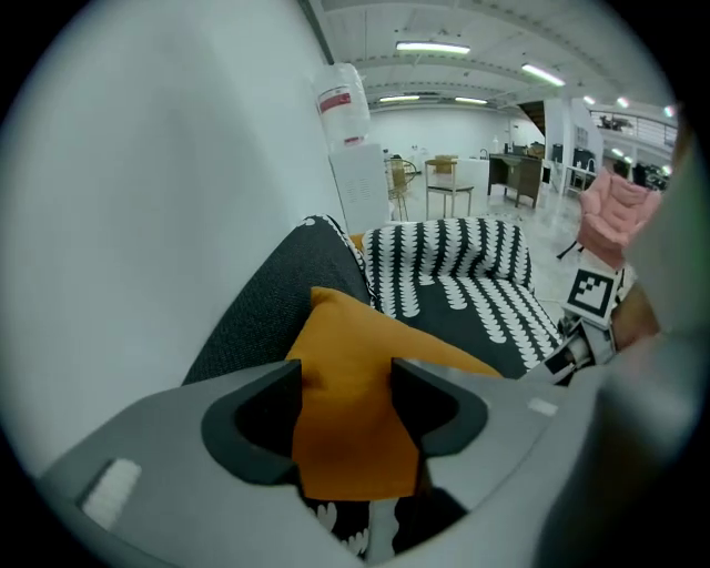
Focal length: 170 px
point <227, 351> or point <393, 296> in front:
point <227, 351>
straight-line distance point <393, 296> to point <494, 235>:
371 mm
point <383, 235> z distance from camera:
492 mm
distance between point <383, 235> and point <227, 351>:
466 mm
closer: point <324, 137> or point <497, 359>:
point <497, 359>
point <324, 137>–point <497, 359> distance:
1210 mm
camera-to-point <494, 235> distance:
411 mm
